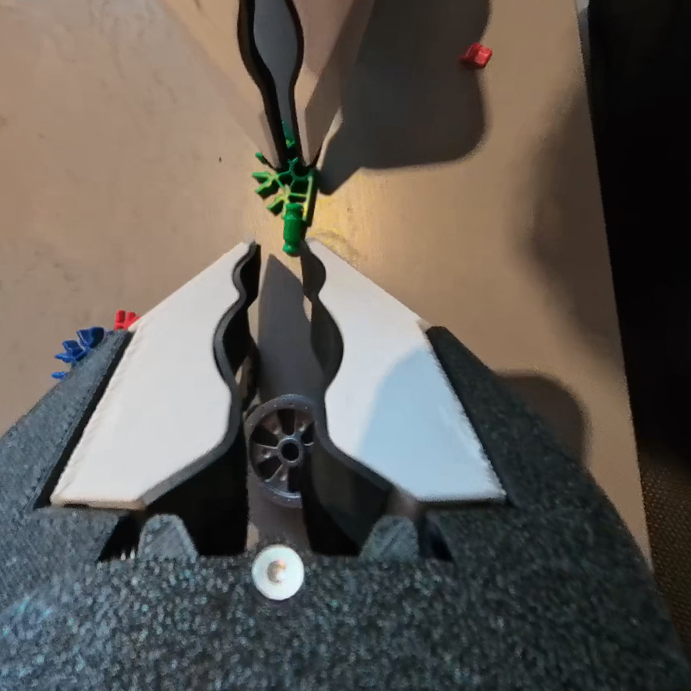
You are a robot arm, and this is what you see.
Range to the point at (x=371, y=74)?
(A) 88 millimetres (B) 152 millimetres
B

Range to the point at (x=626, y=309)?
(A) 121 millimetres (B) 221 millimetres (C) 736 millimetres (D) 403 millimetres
B

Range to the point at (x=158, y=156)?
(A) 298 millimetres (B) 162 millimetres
B

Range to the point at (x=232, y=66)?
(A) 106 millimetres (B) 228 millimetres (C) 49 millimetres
A

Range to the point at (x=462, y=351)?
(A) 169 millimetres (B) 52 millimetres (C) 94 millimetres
C

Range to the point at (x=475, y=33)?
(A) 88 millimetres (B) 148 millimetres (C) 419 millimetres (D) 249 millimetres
B

